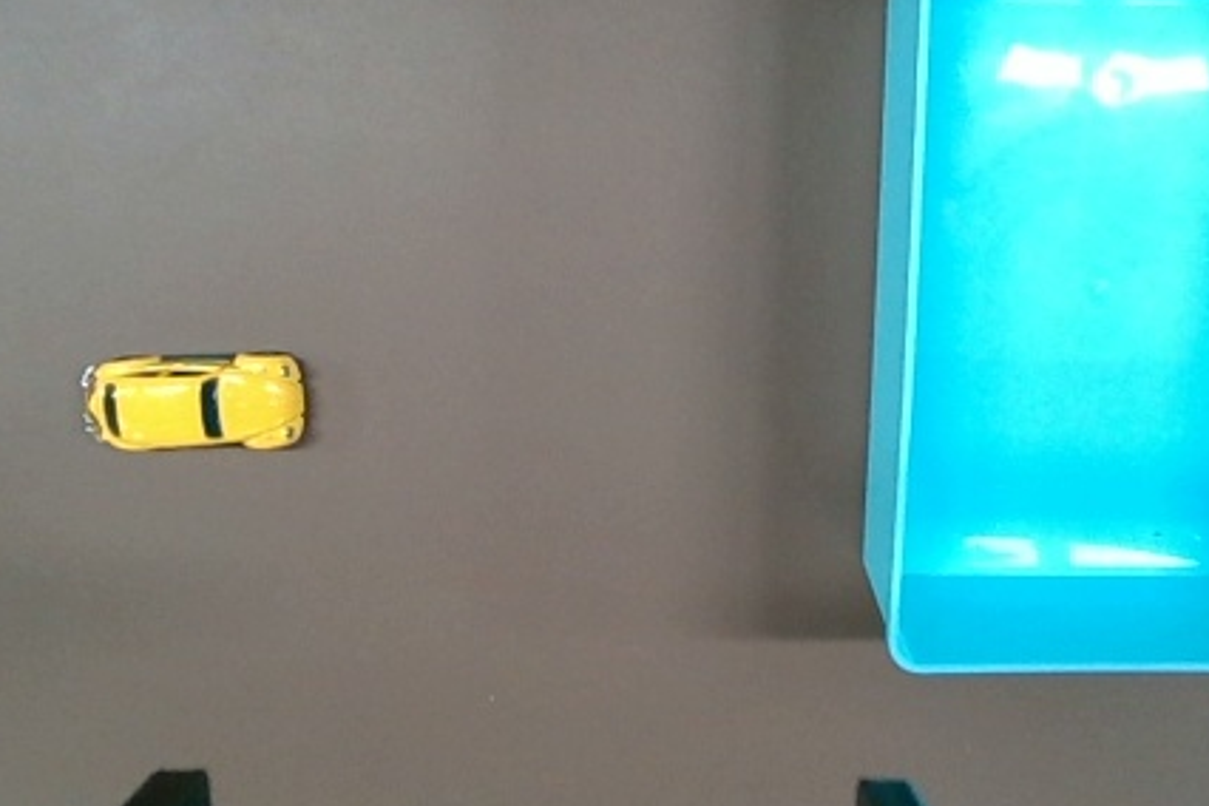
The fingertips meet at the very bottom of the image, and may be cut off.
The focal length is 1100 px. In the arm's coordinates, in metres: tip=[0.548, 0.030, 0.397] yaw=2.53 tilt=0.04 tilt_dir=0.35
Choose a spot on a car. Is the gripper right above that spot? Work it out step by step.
Car: pixel (146, 398)
Where the gripper would land: (606, 402)
Error right in the image ≈ -0.222 m
Error up in the image ≈ 0.009 m
Image right, in the arm's axes = (cos(yaw), sin(yaw)) = (cos(2.53), sin(2.53)) = (-0.819, 0.574)
Image up, in the arm's axes = (-sin(yaw), cos(yaw)) = (-0.574, -0.819)
Move = error right × image right + error up × image up = -0.222 × (-0.819, 0.574) + 0.009 × (-0.574, -0.819) = (0.177, -0.135) m
Target = tip + move = (0.548, 0.030) + (0.177, -0.135) = (0.725, -0.105) m
Length of the move = √(0.177² + (-0.135)²) = 0.223 m
Lined up (within 0.02 m)? 0.223 ≥ 0.02, so no
